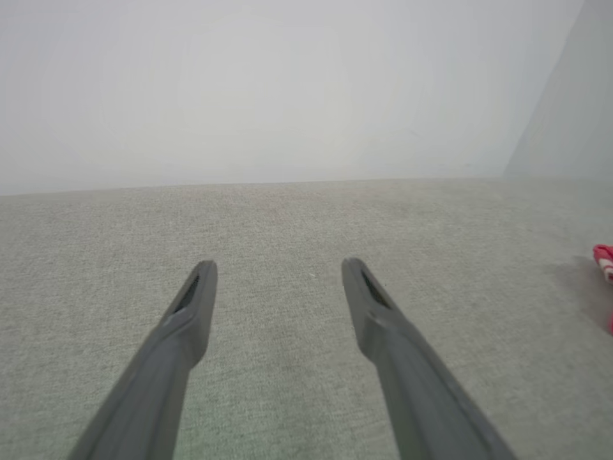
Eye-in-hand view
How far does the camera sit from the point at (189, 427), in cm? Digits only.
13.2
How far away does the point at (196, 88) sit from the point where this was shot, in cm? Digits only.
41.6
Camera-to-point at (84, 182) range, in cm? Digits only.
43.0
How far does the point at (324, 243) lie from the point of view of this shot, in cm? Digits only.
24.9
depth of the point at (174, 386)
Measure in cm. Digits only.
6.8
